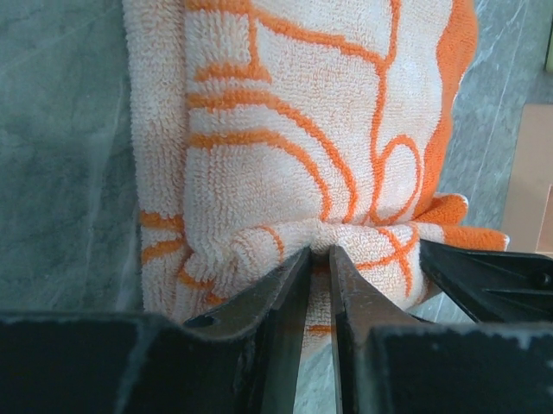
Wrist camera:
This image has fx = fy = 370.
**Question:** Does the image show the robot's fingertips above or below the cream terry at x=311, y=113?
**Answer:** below

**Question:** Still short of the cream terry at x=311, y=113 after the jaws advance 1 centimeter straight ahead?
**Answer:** yes

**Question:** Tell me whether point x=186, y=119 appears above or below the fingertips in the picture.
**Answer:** above

